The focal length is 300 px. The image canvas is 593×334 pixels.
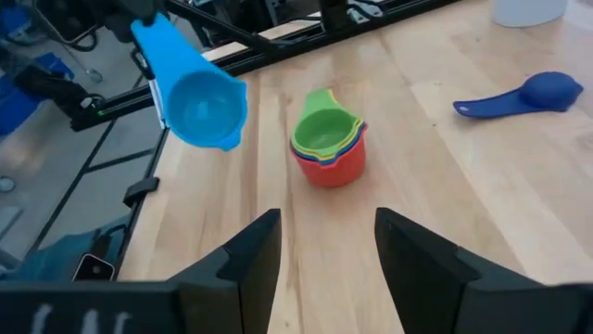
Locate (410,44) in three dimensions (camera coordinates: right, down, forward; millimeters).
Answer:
(189, -208, 500)

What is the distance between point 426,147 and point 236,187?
0.243m

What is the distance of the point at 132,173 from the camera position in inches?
76.95

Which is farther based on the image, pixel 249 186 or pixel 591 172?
pixel 249 186

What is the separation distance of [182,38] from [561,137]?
37.6 cm

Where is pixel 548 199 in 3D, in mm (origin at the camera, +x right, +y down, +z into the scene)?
(225, 27, 265)

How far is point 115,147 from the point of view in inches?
89.70

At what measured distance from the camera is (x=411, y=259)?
0.077m

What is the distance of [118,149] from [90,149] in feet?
1.173

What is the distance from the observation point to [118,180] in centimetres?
195.6

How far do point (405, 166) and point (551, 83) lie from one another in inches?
7.11

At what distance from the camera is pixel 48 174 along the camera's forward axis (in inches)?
91.46

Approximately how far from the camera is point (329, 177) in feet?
1.052

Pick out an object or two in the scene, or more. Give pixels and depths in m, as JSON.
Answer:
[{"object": "navy cup", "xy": [528, 96], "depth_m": 0.335}]

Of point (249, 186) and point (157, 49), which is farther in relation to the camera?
point (249, 186)

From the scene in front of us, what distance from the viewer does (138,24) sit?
259mm

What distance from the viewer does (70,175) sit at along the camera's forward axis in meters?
2.210
